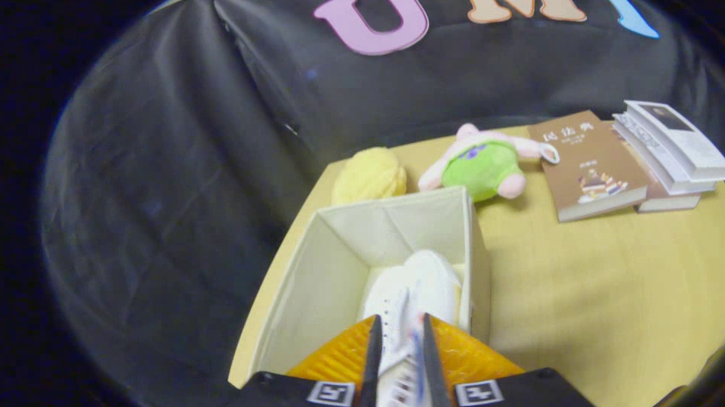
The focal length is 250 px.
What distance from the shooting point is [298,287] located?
0.866 feet

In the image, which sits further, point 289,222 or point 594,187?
point 289,222

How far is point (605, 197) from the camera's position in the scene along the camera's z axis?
0.227 m

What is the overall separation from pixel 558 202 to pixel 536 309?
186 mm

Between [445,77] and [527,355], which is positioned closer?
[527,355]

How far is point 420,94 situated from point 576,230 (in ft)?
2.013

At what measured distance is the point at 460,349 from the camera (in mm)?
88

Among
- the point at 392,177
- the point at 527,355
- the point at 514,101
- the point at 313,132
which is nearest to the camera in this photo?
the point at 527,355

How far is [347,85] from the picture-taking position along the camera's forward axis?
2.376ft

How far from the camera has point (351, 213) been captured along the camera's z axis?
0.301 metres

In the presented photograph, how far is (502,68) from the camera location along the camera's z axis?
51.7 centimetres

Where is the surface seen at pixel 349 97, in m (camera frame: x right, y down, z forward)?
(-0.057, -0.400, 0.758)

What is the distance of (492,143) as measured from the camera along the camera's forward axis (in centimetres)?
34.5

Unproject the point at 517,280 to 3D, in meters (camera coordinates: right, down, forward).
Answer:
(0.211, 0.121, 0.279)

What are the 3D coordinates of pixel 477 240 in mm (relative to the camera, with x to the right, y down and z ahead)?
(111, 41, 220)

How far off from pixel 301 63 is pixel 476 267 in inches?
33.18

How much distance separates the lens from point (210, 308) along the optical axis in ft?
1.999

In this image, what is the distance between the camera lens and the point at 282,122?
837 mm

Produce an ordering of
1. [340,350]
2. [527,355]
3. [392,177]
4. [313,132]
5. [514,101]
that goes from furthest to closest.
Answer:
[313,132]
[514,101]
[392,177]
[527,355]
[340,350]

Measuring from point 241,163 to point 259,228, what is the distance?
0.257 m

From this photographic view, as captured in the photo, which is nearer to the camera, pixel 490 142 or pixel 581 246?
pixel 581 246

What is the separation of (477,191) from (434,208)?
15.0 centimetres

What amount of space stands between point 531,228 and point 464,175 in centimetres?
14.6
